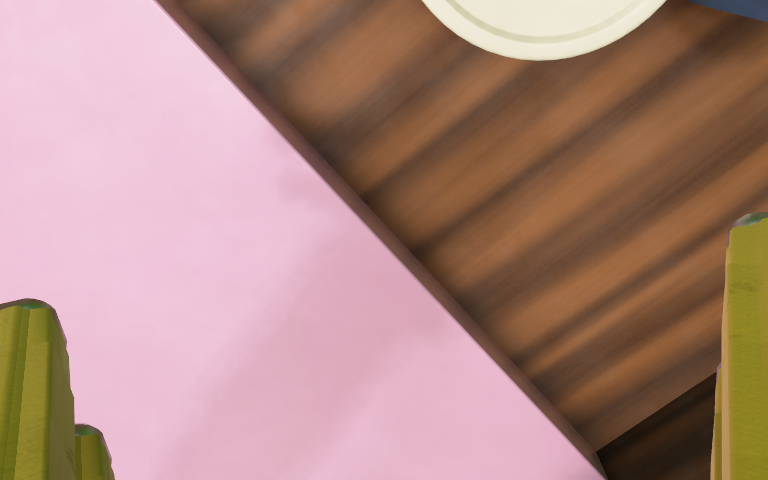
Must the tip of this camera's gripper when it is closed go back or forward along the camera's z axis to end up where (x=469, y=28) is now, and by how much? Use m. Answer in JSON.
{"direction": "forward", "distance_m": 0.068}

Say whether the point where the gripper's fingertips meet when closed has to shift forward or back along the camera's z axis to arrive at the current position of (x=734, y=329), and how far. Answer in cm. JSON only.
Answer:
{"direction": "back", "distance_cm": 4.4}

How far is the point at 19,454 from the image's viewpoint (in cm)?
9.7

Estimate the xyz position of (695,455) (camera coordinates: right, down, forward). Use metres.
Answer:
(0.196, 0.136, 0.463)

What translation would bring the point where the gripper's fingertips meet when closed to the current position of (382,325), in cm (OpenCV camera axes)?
(-0.3, 3.0, 30.1)

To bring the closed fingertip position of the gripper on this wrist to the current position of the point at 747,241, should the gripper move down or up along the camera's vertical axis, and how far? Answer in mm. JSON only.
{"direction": "up", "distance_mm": 22}

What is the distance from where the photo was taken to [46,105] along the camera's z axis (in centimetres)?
39.4

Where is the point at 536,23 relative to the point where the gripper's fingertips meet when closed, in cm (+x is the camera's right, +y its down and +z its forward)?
(4.2, -8.5, 7.0)

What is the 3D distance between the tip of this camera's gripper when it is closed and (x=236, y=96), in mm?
280

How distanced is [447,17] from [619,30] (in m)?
0.051

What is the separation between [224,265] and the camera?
0.430m

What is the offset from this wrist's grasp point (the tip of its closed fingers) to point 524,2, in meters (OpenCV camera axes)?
(0.039, -0.091, 0.068)

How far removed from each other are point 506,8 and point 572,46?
0.023 meters

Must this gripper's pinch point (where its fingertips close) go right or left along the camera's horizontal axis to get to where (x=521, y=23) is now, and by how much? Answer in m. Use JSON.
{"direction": "right", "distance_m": 0.038}

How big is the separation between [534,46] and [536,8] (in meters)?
0.011

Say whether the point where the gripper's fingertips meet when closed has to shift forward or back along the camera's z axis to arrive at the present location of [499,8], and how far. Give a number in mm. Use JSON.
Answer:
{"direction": "forward", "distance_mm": 68}

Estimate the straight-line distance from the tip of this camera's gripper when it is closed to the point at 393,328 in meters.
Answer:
0.304

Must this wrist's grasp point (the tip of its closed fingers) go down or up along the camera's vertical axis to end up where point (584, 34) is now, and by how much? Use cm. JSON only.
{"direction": "up", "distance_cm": 8.2}

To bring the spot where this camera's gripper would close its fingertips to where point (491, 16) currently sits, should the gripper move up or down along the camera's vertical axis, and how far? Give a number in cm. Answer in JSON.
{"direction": "up", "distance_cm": 8.7}

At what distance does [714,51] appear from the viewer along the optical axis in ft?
1.389
